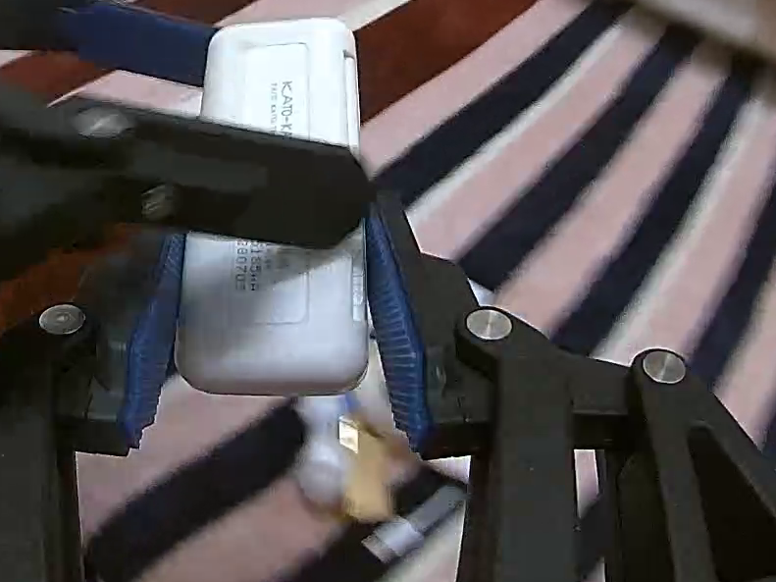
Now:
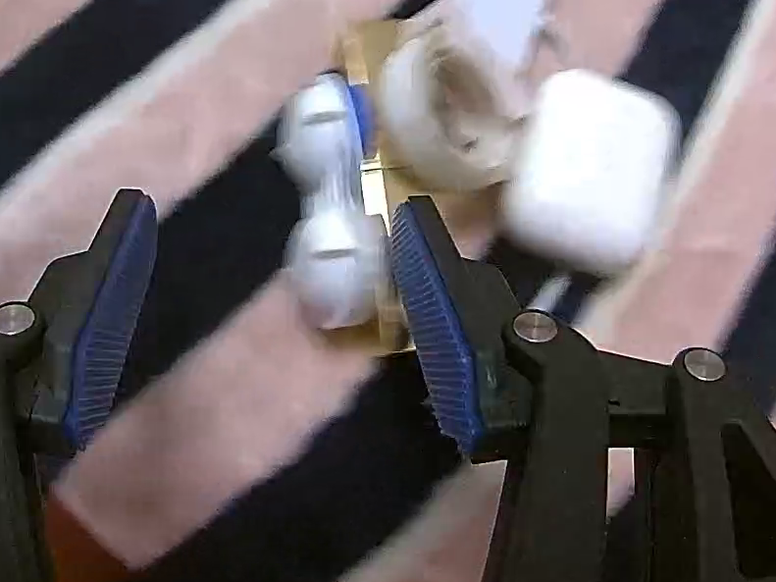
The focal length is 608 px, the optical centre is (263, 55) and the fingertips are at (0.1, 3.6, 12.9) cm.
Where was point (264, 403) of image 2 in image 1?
[274, 544]
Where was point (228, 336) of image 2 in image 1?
[251, 505]
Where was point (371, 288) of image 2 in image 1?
[347, 487]
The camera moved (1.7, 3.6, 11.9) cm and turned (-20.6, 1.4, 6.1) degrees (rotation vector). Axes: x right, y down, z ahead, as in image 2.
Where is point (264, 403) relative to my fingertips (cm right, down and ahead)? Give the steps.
In image 1: (274, 544)
Lens distortion: too large to triangulate
Estimated depth ≈ 12.8 cm
Right of the camera ≈ 0.0 cm
Down from the camera ≈ 8.3 cm
Offset = (right, down, depth) − fingertips = (0.0, 8.3, 12.8) − (0.1, 3.6, 12.9) = (-0.1, 4.7, -0.1) cm
Would closing now pinch that exact spot? no
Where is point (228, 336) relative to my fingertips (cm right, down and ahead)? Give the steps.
In image 1: (251, 505)
Lens distortion: too large to triangulate
Estimated depth ≈ 13.8 cm
Right of the camera ≈ -0.9 cm
Down from the camera ≈ 6.9 cm
Offset = (right, down, depth) − fingertips = (-0.9, 6.9, 13.8) − (0.1, 3.6, 12.9) = (-1.0, 3.3, 0.9) cm
Would closing now pinch that exact spot? no
